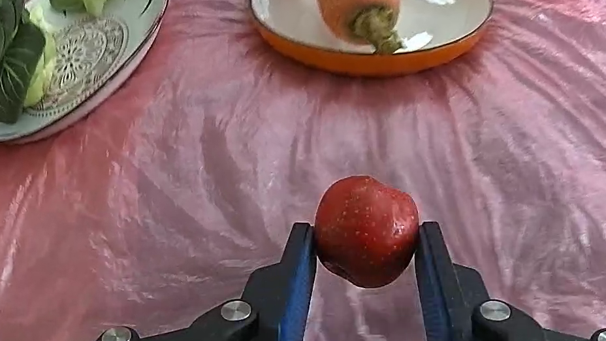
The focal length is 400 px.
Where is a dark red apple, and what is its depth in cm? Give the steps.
Pixel: (367, 240)
Edge pixels: (316, 210), (413, 254)
Span in the image = sqrt((413 - 316)^2 + (254 - 210)^2) = 107 px
Physical span ≈ 3.0 cm
Depth = focal length * physical span / span in the image = 400 * 3.0 / 107 = 11.2 cm
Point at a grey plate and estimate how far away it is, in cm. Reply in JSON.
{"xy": [99, 36], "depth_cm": 26.3}
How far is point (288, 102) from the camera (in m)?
0.215
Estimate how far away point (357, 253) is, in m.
0.103
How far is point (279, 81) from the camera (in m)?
0.227
